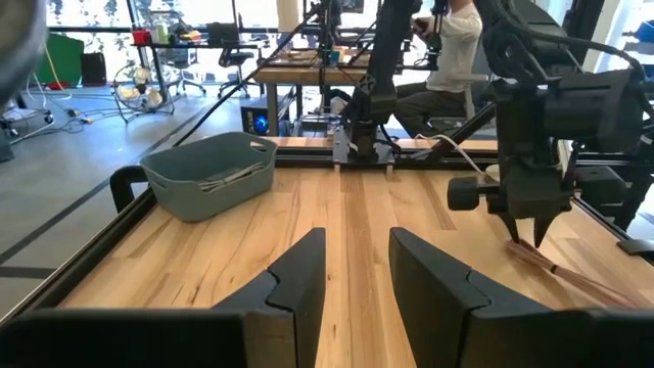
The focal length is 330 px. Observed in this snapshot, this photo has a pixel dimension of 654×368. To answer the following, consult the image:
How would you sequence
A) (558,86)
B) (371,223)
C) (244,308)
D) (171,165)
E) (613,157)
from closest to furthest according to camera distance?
(244,308) < (558,86) < (371,223) < (171,165) < (613,157)

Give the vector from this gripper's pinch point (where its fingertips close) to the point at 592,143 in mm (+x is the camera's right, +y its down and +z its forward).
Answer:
(243, -61, 206)

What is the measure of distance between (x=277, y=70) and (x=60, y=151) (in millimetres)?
2438

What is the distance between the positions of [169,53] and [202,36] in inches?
23.10

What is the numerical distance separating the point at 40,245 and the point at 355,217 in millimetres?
2075

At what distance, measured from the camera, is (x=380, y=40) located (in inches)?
22.13

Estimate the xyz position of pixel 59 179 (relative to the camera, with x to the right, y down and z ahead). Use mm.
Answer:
(-2042, -61, 2480)

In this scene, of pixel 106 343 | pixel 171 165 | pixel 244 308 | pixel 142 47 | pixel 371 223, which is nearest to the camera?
pixel 106 343

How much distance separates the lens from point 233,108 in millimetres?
3800

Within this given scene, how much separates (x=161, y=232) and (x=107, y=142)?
3.322 m

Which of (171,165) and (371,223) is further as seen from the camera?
(171,165)

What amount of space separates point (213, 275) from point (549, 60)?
1.508ft

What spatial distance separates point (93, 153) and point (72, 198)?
2.801ft

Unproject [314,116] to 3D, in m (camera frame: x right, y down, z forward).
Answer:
(-0.135, -0.643, 2.985)

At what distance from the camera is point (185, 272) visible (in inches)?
16.50

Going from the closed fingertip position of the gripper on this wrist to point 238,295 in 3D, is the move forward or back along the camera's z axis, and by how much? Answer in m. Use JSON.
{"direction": "back", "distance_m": 0.046}

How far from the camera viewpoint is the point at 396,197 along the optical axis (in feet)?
1.946

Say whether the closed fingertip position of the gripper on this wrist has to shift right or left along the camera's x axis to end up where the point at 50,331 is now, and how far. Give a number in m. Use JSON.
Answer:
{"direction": "left", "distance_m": 0.040}

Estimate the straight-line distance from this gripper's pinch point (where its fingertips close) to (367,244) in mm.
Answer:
369

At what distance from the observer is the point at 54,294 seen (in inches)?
14.50

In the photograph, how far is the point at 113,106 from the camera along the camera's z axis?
384.5 cm

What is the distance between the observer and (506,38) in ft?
1.151

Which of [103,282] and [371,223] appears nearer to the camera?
[103,282]

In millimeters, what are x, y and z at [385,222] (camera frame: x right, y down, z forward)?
(89, 55, 522)

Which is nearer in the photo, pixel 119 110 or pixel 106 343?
pixel 106 343

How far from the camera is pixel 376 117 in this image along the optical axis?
2.098ft

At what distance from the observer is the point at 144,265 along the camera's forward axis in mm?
428
